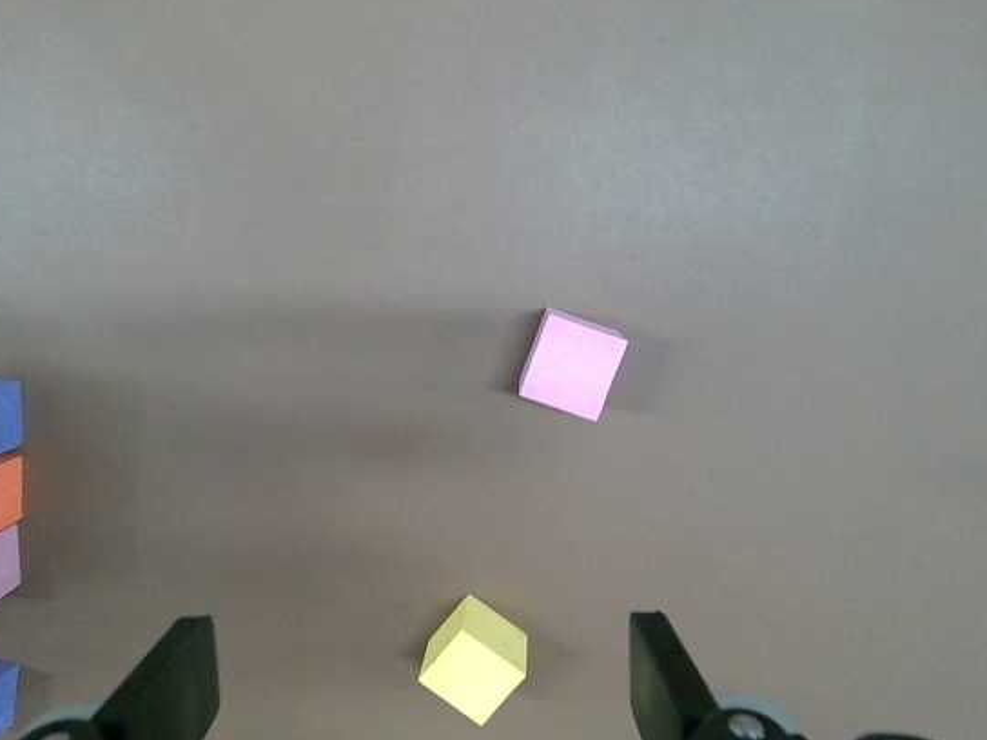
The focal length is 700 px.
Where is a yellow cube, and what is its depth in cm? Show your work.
Pixel: (476, 655)
Opposite edges: (446, 701), (506, 619)
Apparent size = √((506 - 446)² + (701 - 619)²) = 102 px
Physical size ≈ 8.0 cm
Depth = focal length × physical size / apparent size = 700 × 8.0 / 102 = 54.9 cm
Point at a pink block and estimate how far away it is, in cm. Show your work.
Pixel: (577, 356)
Opposite edges: (557, 407), (588, 322)
Apparent size = √((588 - 557)² + (407 - 322)²) = 90 px
Physical size ≈ 6.4 cm
Depth = focal length × physical size / apparent size = 700 × 6.4 / 90 = 49.8 cm
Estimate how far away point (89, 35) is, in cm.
54.1
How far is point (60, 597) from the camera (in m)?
0.633
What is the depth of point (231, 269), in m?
0.565
